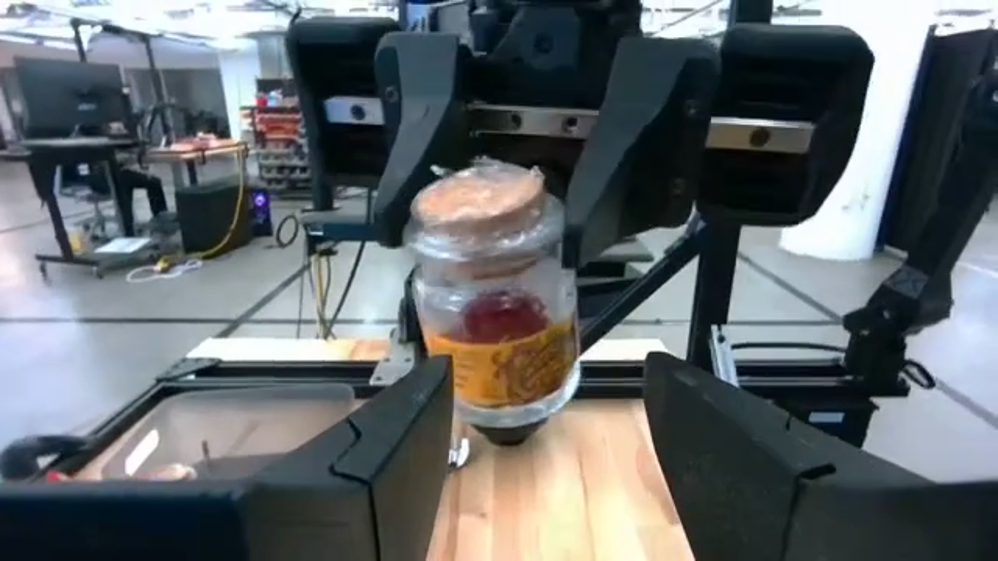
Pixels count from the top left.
the jar @ (493, 287) actual length: 7 cm
the jar @ (493, 287) depth value: 11 cm
the jar @ (493, 287) width (real): 4 cm
